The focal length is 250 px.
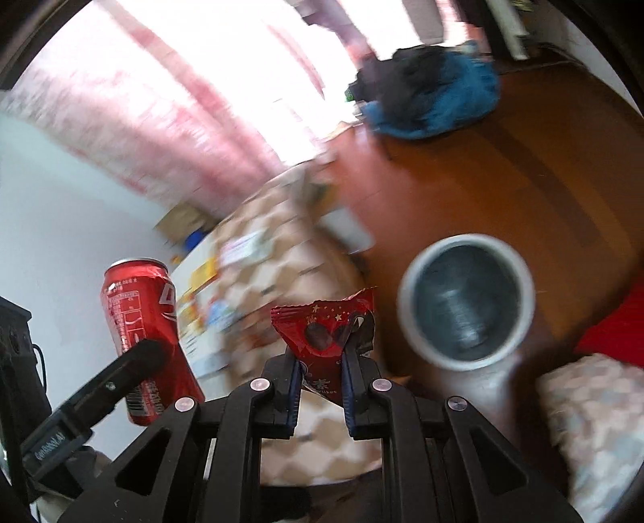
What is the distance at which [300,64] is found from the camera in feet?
2.42

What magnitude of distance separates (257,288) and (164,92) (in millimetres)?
903

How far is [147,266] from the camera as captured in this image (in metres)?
0.14

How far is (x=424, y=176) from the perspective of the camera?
0.81 meters

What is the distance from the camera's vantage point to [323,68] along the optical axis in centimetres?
77.4

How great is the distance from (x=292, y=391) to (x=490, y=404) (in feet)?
2.23

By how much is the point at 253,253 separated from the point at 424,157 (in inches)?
30.65

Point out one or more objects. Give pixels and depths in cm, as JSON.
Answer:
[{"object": "pink curtains", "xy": [169, 133], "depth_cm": 70.8}]

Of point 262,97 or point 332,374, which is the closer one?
point 332,374

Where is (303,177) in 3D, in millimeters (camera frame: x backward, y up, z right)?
(-555, 225, -42)

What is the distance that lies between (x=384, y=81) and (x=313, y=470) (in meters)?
1.06

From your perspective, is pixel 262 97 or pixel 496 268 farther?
pixel 262 97

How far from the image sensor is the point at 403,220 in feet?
2.64

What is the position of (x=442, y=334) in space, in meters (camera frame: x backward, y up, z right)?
(-0.569, -0.159, 0.312)

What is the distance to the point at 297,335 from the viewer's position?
0.10 m

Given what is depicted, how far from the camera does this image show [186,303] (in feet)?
1.64

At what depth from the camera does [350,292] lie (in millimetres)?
476

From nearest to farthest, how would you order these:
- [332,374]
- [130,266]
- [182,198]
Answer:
[332,374] < [130,266] < [182,198]
